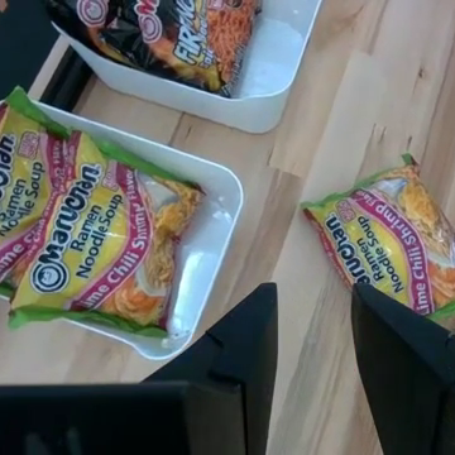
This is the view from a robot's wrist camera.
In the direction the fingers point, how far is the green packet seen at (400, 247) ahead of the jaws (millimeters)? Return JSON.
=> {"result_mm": 211}
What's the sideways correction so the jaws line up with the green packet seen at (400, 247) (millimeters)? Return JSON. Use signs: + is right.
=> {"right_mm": 89}
